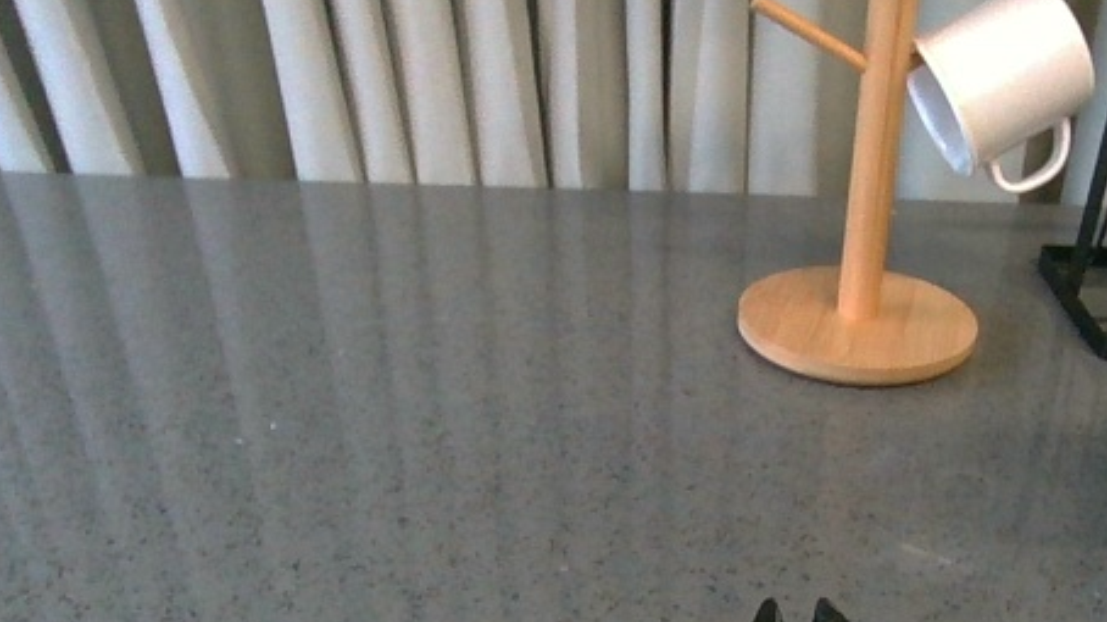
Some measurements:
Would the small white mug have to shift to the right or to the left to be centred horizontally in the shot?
left
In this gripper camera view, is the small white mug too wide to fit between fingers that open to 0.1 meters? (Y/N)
N.
